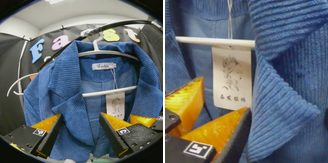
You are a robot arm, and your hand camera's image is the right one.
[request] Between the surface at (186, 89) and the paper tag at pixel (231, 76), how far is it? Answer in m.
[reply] They're about 0.057 meters apart.
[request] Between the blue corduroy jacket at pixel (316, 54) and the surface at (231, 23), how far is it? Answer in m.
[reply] They're about 0.095 meters apart.
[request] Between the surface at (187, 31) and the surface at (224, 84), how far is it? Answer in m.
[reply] They're about 0.089 meters apart.
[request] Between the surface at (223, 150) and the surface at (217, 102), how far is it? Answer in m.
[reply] They're about 0.113 meters apart.
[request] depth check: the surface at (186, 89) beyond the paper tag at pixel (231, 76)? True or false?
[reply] false
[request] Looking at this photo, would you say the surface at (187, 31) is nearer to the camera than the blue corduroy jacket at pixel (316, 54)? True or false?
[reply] false
